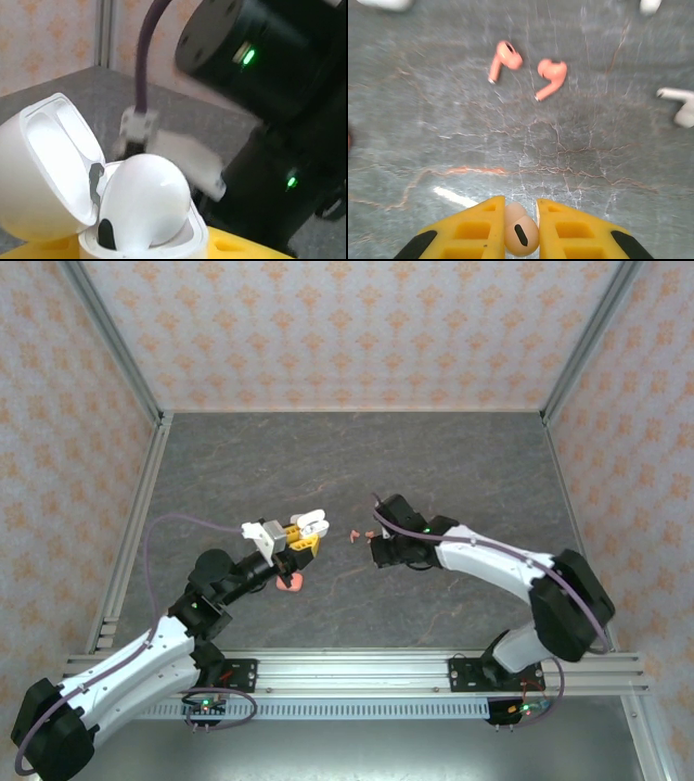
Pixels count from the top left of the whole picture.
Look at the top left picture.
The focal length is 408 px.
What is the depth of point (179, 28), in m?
0.861
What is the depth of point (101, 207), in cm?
6.6
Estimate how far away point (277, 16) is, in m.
0.192
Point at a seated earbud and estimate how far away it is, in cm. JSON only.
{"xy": [144, 205], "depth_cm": 6.4}
